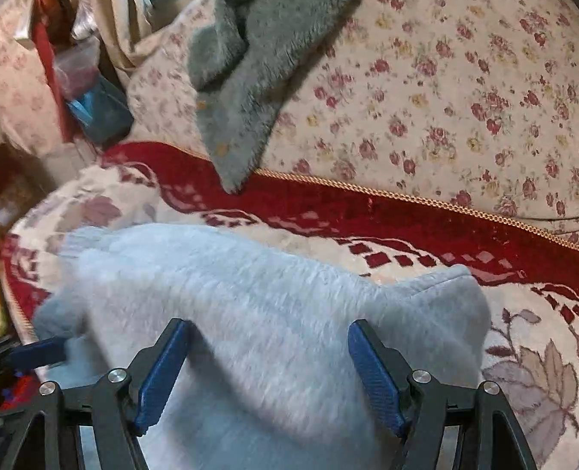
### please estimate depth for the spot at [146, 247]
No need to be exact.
Close to 15 centimeters.

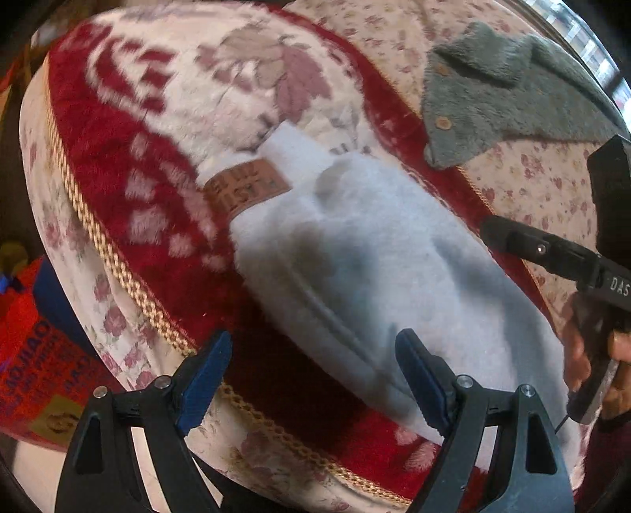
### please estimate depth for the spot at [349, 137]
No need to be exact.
Close to 30 centimeters.

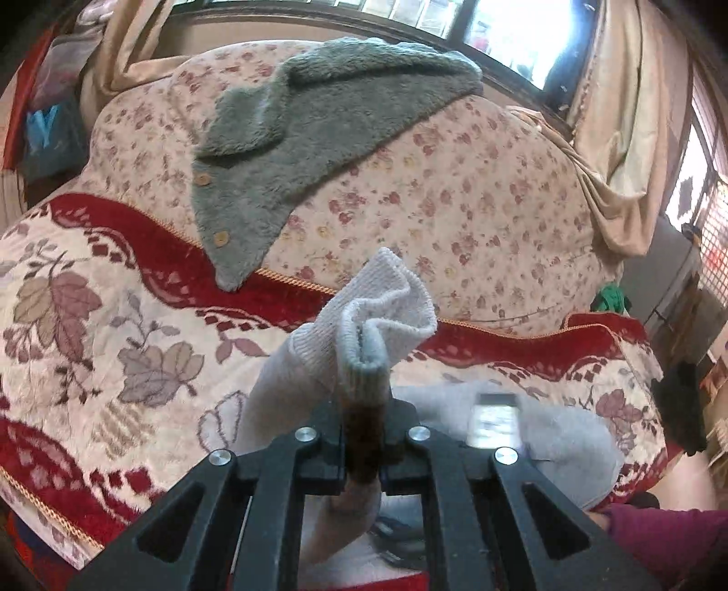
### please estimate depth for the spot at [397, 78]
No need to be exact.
Close to 41 centimeters.

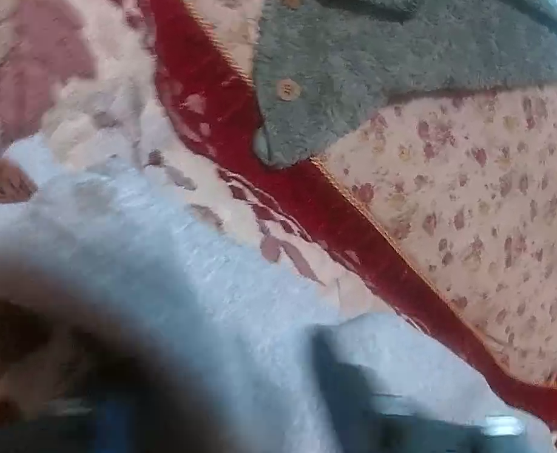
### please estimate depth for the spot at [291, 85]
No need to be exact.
Close to 41 centimeters.

